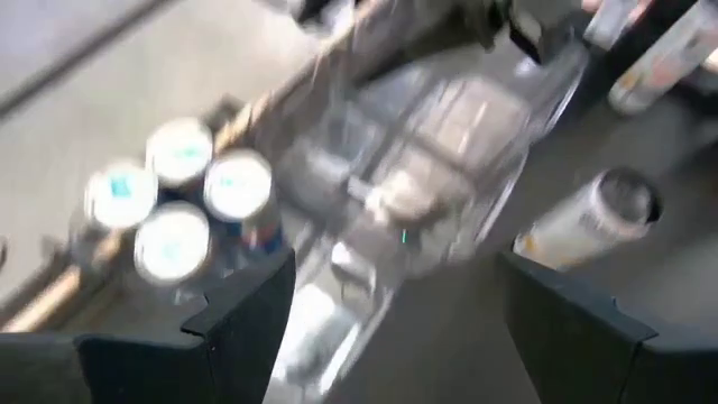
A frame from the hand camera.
- Calculate the distance from pixel <173, 182> to pixel <327, 148>.
(A) 0.225 m
(B) 0.332 m
- (A) 0.225 m
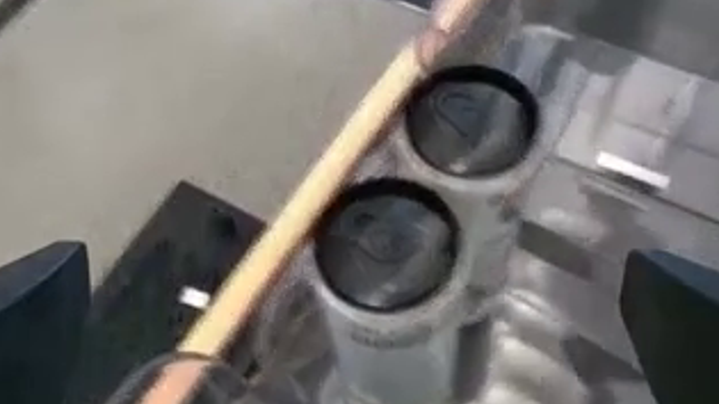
- Calculate the distance from pixel <608, 110> to pixel <131, 30>.
(A) 0.684 m
(B) 1.415 m
- (B) 1.415 m
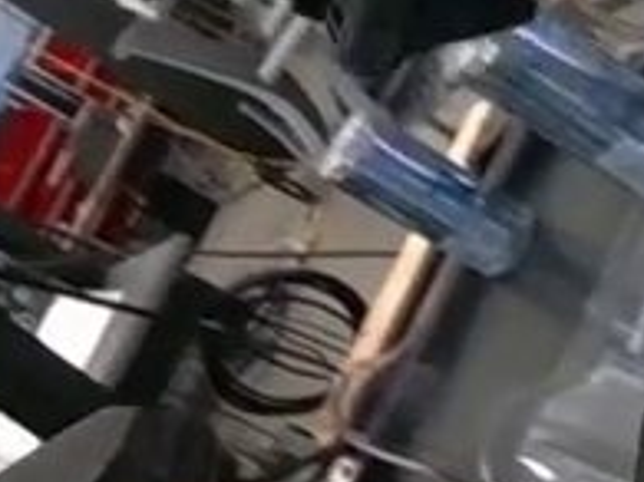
- Calculate the distance from pixel <77, 117> to pixel <226, 117>.
(A) 2.677 m
(B) 5.794 m
- (A) 2.677 m
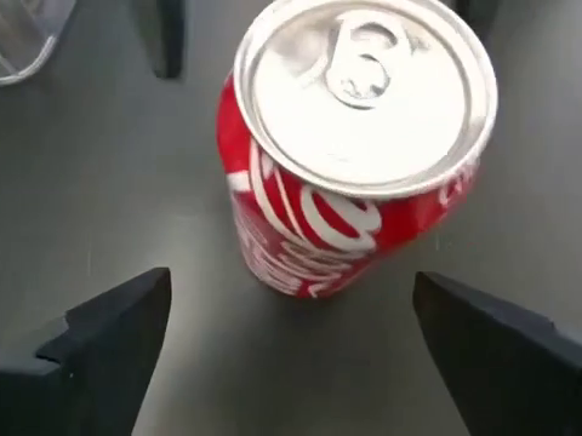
- Calculate the distance from pixel <235, 176> to pixel <15, 122>.
(A) 0.128 m
(B) 0.194 m
- (B) 0.194 m
